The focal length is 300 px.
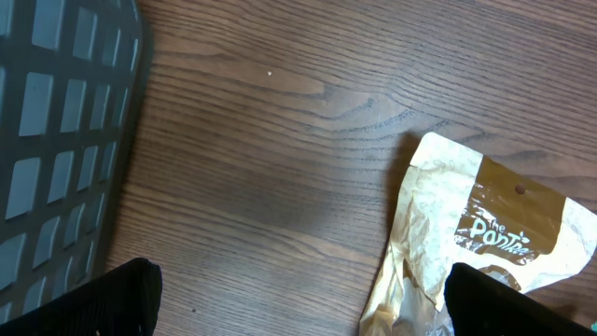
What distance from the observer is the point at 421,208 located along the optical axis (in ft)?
0.68

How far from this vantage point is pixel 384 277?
25.4cm

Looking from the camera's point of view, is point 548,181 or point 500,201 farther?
point 548,181

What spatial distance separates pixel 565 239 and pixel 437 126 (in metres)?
0.12

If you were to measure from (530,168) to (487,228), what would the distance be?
0.09 meters

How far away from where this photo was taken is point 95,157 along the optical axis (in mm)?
198

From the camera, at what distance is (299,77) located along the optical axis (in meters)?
0.24

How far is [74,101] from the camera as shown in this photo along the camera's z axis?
157mm

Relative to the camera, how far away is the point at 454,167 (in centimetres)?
20.8

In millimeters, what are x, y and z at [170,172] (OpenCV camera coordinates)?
(-107, 3, 251)

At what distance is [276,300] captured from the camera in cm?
26.6

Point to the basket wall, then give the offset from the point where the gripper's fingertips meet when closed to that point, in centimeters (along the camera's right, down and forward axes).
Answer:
[56,140], offset (-12.2, -4.8, 5.6)

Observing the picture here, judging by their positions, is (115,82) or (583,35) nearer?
(115,82)

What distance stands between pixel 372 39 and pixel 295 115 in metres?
0.08

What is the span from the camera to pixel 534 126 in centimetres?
24.0

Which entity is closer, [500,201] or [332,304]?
[500,201]

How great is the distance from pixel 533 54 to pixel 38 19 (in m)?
0.31

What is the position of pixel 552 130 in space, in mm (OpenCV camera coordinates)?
(203, -31, 240)
